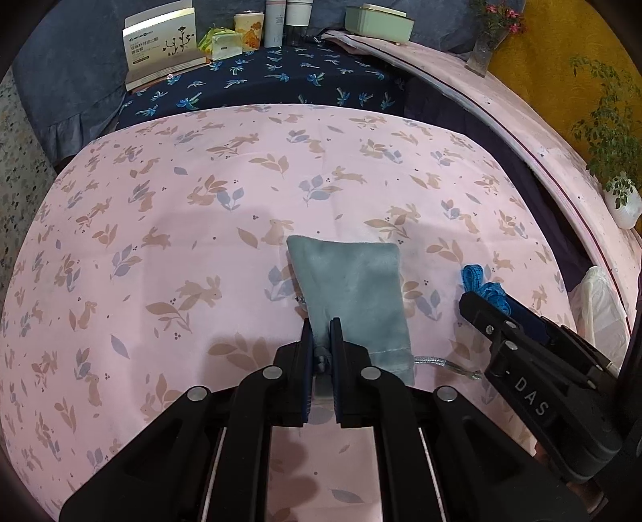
Behind the surface at [283, 357], at a greater camera distance, sits the surface at [211, 89], by 0.253 metres.
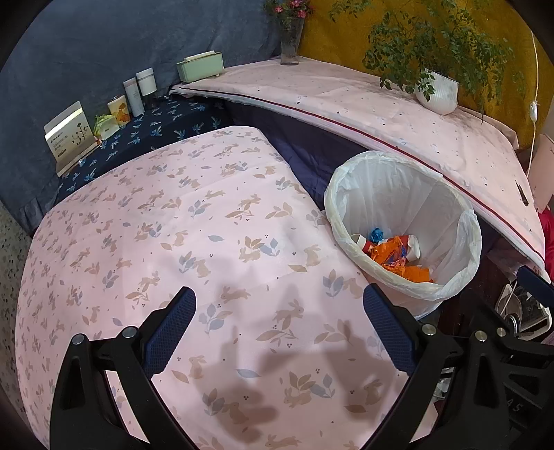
Behind the surface at [228, 300], at a greater camera distance, sits the surface at [431, 105], by 0.268 metres.
